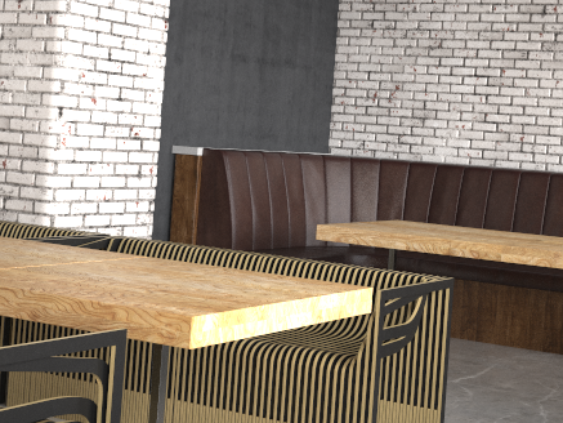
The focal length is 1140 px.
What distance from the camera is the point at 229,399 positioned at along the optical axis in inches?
180

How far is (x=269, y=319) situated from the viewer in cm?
348

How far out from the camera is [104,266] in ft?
13.7

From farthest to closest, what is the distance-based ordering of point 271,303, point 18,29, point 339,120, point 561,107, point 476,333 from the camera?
1. point 339,120
2. point 561,107
3. point 476,333
4. point 18,29
5. point 271,303

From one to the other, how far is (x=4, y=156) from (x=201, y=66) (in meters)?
1.96

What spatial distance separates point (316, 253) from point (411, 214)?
3.26 feet

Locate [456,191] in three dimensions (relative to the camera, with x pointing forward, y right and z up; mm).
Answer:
(8075, 1246, 139)

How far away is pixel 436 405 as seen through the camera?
4753 mm

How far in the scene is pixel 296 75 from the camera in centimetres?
875

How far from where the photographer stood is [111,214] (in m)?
6.38

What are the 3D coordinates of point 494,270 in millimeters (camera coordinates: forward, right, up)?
(7378, 1381, -385)

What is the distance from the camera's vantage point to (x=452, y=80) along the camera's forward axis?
8611mm

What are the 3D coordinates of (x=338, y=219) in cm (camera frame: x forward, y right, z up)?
(824, 41, -6)

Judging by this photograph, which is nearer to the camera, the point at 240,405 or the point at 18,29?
the point at 240,405

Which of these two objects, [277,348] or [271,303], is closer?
[271,303]

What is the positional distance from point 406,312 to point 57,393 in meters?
1.53

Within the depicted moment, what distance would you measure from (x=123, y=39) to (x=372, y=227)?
1790 mm

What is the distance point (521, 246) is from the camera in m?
6.04

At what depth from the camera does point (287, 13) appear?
8567 millimetres

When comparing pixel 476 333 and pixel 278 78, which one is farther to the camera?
pixel 278 78

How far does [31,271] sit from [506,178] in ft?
15.3

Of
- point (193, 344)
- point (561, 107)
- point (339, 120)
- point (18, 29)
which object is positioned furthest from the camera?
point (339, 120)

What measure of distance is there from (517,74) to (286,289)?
16.4 ft
